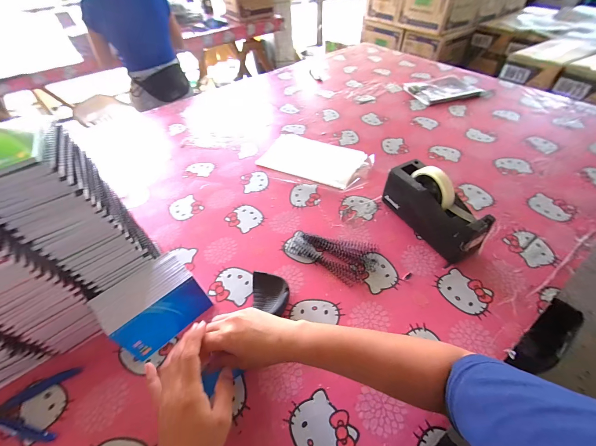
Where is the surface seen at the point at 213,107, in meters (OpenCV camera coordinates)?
(-0.321, -0.438, 0.982)

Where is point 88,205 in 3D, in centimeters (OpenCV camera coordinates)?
(-26.8, -2.2, 33.0)

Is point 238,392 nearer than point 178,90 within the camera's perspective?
Yes

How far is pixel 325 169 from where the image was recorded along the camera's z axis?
0.691 meters

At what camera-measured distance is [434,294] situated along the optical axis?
1.475ft

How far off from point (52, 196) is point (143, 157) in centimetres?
50.0

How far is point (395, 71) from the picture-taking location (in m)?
1.124

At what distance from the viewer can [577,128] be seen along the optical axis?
0.729 meters

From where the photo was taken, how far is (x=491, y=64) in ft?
6.259

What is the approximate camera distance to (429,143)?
2.425 feet

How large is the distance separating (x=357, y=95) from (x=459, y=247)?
28.67 inches

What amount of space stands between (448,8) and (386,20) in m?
0.507

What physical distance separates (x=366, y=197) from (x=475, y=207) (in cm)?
23.4

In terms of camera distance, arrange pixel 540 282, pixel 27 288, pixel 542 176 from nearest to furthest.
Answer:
pixel 27 288, pixel 540 282, pixel 542 176

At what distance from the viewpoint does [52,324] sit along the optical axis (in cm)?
38.1

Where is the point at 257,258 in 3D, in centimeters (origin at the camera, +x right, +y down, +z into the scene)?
(-8.1, 7.1, 51.8)

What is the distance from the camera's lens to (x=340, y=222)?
564 mm

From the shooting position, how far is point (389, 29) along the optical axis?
2048mm

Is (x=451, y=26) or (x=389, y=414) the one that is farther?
(x=451, y=26)

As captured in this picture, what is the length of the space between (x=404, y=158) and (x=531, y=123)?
1.585 ft

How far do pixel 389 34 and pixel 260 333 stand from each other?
8.296 feet

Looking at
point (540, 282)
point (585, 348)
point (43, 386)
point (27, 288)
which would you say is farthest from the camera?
point (585, 348)

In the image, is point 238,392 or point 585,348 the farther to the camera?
point 585,348
